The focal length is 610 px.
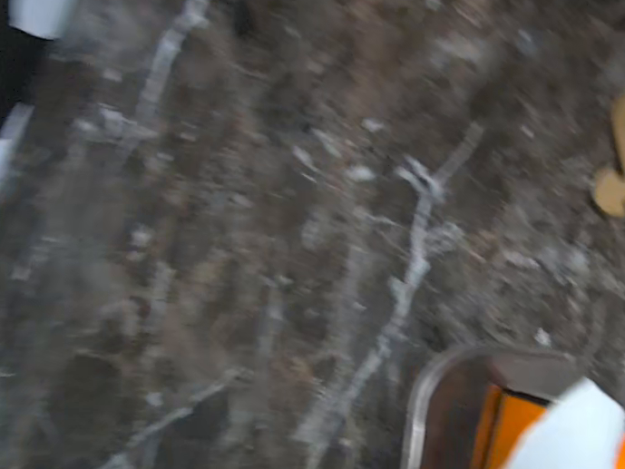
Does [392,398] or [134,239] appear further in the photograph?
[134,239]

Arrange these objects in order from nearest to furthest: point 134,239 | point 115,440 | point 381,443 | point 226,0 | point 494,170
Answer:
point 381,443 < point 494,170 < point 115,440 < point 134,239 < point 226,0

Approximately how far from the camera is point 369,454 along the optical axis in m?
0.315

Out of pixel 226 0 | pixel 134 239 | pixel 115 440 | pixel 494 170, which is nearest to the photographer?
pixel 494 170

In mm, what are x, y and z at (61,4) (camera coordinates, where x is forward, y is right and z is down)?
(587, -223, -193)

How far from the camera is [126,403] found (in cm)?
39.6

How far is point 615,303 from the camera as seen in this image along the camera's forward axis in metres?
0.286

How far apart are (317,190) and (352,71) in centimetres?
8.2

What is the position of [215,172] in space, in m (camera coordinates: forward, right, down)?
(0.432, -0.065, -0.039)

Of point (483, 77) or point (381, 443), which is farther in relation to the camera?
point (483, 77)

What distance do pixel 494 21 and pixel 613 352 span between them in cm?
20.2

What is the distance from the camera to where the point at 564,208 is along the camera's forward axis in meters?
0.314

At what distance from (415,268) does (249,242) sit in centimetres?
11.4

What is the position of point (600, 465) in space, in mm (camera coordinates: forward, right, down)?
(157, 79, 59)

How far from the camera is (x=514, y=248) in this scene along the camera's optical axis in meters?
0.319

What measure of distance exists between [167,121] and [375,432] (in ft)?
0.891

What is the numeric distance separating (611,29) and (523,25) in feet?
0.166

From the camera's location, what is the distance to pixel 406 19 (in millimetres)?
405

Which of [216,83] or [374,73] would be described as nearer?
[374,73]

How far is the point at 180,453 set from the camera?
0.365 meters

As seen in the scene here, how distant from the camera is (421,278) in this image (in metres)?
0.337

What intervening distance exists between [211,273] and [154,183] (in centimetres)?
9.0

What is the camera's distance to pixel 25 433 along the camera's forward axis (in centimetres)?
42.4
